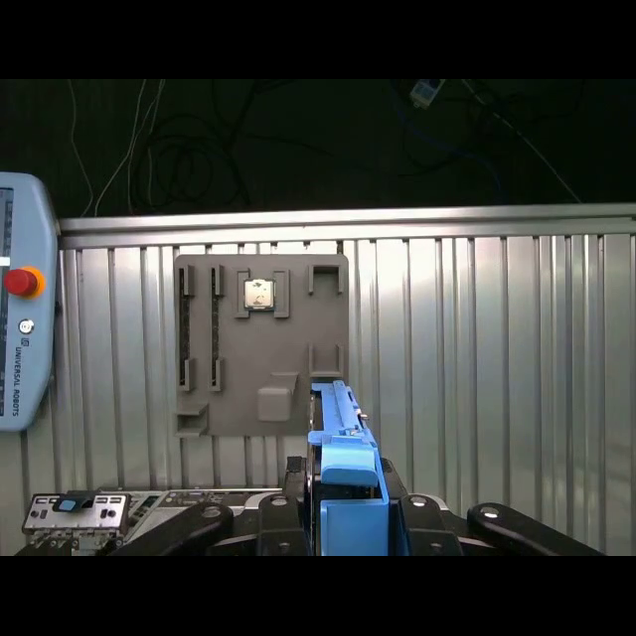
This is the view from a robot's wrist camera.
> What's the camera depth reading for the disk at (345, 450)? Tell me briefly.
Roughly 12.8 centimetres.
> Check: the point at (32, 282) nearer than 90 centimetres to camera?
yes
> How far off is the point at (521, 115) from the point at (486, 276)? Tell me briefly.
Looks like 113.1 centimetres.
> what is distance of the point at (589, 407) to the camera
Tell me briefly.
Somewhere near 48.3 centimetres.
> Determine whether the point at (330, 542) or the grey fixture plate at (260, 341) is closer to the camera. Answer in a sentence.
The point at (330, 542) is in front.
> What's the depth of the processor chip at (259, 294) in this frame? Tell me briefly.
About 45.8 centimetres from the camera.
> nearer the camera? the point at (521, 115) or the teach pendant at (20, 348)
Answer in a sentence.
It looks like the teach pendant at (20, 348) is nearer.
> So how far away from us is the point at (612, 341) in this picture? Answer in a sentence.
It's about 48.1 centimetres away.
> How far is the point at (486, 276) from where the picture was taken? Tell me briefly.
Somewhere near 47.9 centimetres.
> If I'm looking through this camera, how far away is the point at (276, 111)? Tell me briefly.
Looks like 129.2 centimetres.
